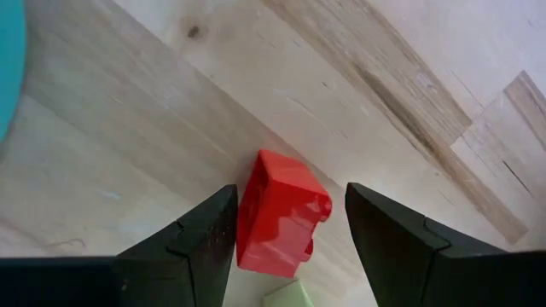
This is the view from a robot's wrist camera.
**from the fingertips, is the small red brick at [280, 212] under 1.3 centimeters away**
no

